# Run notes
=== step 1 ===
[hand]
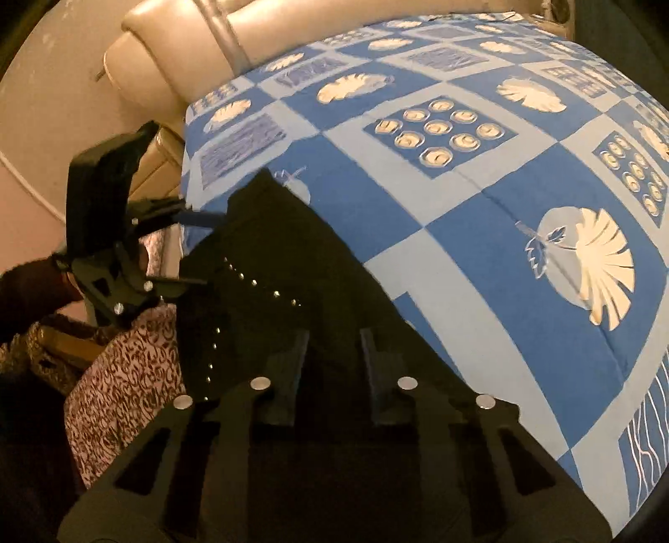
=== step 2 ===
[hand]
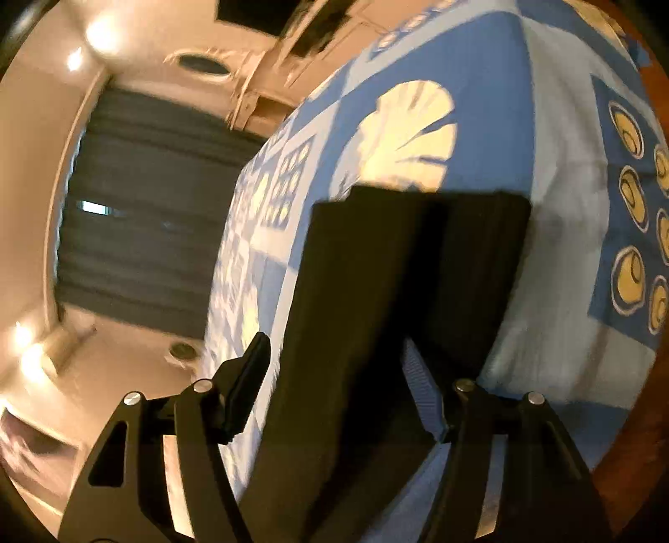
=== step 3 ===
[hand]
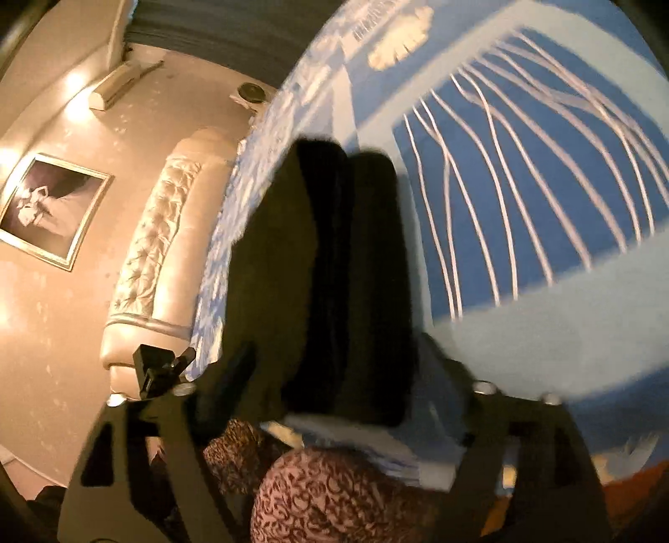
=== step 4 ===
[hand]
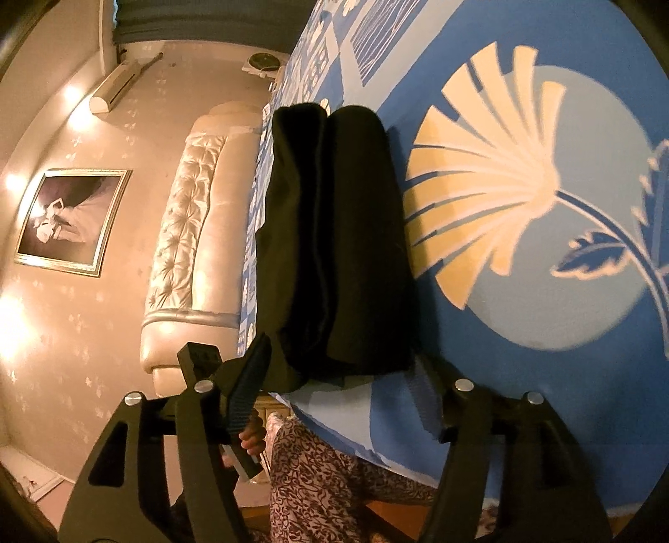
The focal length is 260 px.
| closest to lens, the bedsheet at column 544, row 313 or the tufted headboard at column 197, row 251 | bedsheet |
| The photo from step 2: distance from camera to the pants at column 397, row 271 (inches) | 4.6 |
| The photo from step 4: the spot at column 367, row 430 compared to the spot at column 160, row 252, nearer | spot at column 367, row 430 |
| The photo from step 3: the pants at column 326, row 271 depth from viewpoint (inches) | 5.0 |
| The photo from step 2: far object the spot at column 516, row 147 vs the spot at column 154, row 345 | spot at column 154, row 345 |
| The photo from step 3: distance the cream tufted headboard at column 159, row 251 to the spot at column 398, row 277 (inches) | 64.1 |
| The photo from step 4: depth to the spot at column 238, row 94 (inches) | 75.3 |
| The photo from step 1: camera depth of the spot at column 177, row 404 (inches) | 2.5 |
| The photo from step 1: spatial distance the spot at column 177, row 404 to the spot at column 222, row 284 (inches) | 6.6 |
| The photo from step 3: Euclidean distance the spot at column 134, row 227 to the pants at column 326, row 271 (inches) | 79.8 |
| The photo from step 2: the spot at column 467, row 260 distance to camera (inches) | 4.0 |
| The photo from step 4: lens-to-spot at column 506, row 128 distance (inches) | 3.0 |
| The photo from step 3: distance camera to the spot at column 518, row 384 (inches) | 2.6 |
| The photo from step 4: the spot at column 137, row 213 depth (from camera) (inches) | 55.4 |
